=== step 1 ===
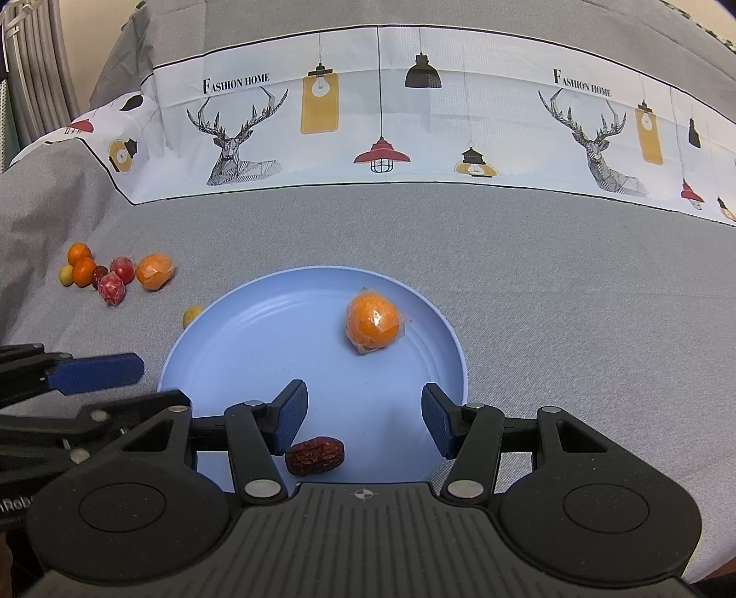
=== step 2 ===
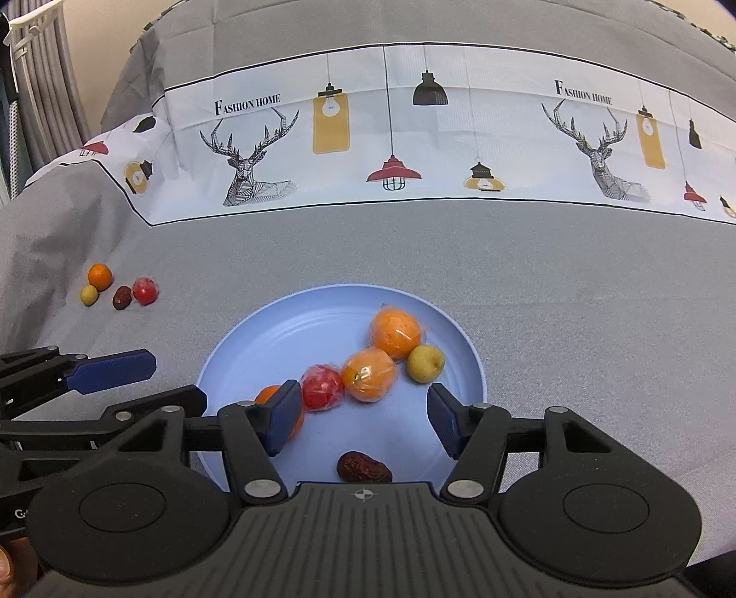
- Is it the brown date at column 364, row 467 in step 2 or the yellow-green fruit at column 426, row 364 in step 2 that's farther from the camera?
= yellow-green fruit
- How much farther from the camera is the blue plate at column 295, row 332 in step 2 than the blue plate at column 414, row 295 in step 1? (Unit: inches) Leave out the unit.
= 1.6
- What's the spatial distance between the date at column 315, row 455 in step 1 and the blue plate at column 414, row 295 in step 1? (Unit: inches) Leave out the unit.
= 5.2
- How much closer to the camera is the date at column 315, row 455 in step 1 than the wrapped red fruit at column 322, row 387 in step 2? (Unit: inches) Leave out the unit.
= 2.0
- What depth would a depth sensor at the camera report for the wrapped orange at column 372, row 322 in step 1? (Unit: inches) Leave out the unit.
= 8.9
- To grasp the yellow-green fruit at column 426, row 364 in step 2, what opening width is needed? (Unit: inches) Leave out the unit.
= 1.0
